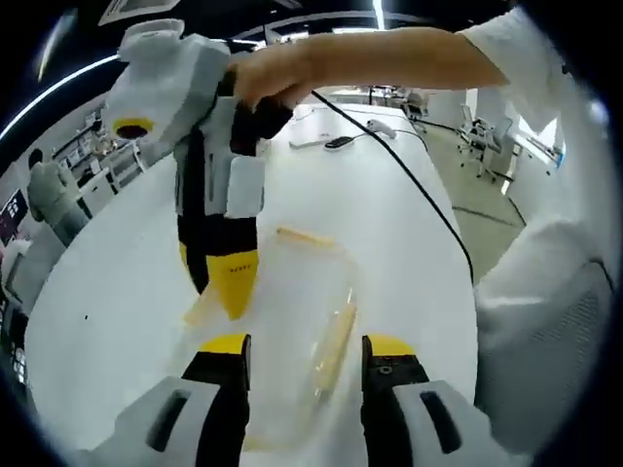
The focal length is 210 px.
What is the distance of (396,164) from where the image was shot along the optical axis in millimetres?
457

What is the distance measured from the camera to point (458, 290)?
204 mm

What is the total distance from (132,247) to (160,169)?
562 mm

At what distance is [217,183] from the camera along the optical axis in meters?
0.10

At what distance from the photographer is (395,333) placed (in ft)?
0.60

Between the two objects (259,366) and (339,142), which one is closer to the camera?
(259,366)

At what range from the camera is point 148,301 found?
230mm

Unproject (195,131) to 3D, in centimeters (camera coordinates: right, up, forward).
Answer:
(-6.6, 6.3, 9.4)

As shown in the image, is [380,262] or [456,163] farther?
[456,163]

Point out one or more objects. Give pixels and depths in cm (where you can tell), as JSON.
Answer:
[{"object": "yellow latches", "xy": [331, 345], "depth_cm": 18.3}, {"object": "container", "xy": [292, 321], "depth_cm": 20.6}, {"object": "black cable", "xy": [409, 175]}, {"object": "white table", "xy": [389, 214], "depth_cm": 31.9}]

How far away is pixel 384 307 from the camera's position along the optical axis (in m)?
0.21

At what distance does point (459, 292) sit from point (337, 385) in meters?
0.18

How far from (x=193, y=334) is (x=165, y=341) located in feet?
0.15

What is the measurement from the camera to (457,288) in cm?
20.6

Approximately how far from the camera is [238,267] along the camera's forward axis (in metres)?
0.11

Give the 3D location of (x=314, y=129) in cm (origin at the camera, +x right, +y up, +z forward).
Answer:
(2.1, 43.2, 72.5)

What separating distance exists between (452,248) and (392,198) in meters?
0.14

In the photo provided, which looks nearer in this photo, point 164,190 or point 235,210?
point 235,210
